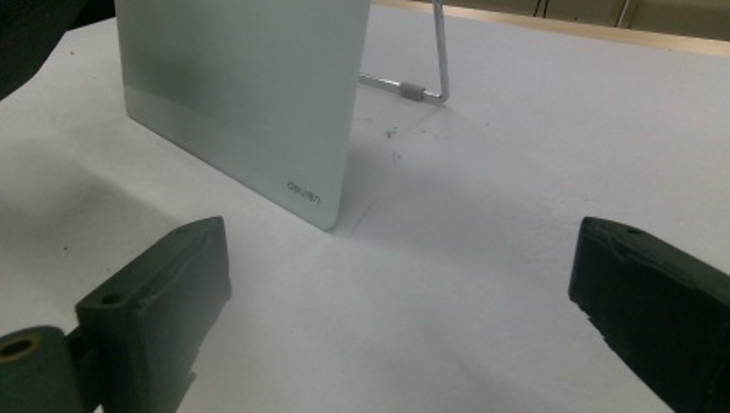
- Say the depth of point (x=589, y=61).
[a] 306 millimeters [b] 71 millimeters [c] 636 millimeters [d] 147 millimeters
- a
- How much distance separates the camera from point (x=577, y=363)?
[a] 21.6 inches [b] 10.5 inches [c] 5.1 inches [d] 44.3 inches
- c
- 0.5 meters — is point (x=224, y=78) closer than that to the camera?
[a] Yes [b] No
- a
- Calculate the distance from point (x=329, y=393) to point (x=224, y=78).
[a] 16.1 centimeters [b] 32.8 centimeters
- a
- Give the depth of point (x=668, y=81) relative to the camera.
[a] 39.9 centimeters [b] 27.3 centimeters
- b
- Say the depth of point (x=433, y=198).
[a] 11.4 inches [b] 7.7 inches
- b
